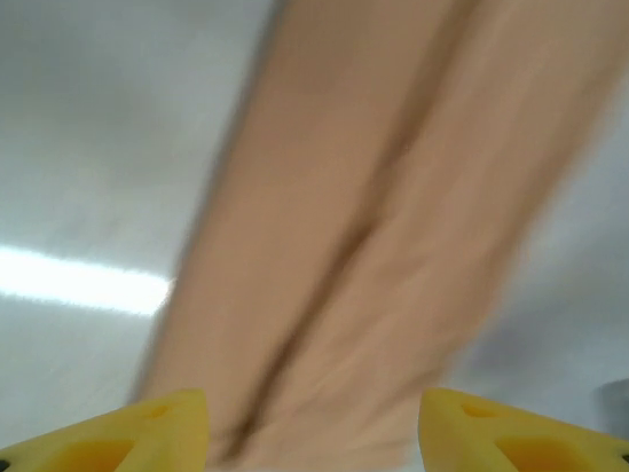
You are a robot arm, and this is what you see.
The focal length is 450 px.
Does the camera see point 172,305 at a greater distance than the tan t-shirt located at 374,218?
[1] No
[2] Yes
[1]
is the camera less than 0.1 m away from point 360,143
[1] Yes
[2] No
[2]
What is the distance between the tan t-shirt located at 374,218 and point 360,143, measured point to point?
[1] 0.011 m
[2] 0.020 m
[3] 0.037 m
[4] 0.006 m
[3]
Estimate the real-world distance between point 518,233 and point 172,305.
[1] 0.297 m
[2] 0.425 m
[3] 0.607 m
[4] 0.208 m
[4]
